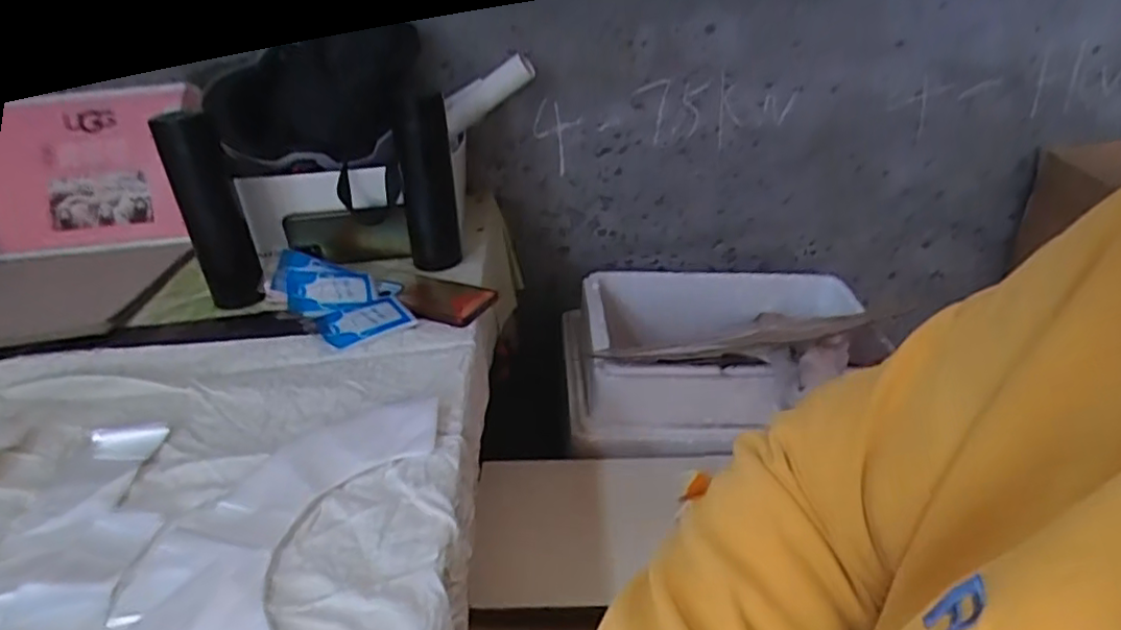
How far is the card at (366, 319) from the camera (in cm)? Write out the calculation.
Edges: (321, 336), (407, 308)
Actual size ≈ 9.6 cm
Size in pixels = sqrt((407 - 321)^2 + (336 - 308)^2) = 90 px
Focal length ≈ 690 px
Depth = focal length * actual size / size in pixels = 690 * 9.6 / 90 = 73.6 cm
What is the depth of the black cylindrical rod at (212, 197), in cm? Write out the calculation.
Edges: (175, 111), (244, 307)
Actual size ≈ 23.1 cm
Size in pixels = sqrt((244 - 175)^2 + (307 - 111)^2) = 208 px
Depth = focal length * actual size / size in pixels = 690 * 23.1 / 208 = 76.6 cm
